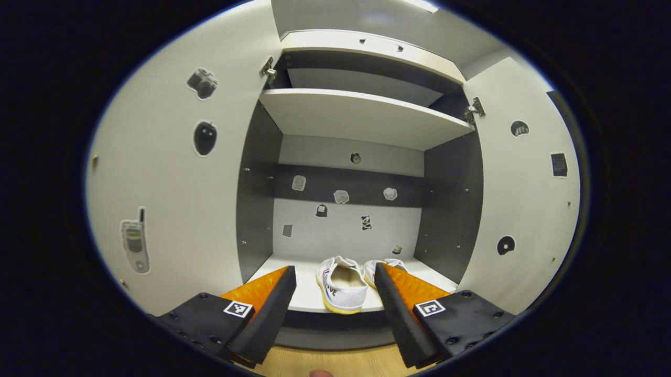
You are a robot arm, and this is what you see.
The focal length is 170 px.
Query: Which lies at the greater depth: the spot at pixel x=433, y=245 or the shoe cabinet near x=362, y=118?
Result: the spot at pixel x=433, y=245
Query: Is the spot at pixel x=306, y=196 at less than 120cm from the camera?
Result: yes
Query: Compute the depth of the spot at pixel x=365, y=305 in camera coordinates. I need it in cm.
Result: roughly 24cm
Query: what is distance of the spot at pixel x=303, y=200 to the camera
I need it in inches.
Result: roughly 20in
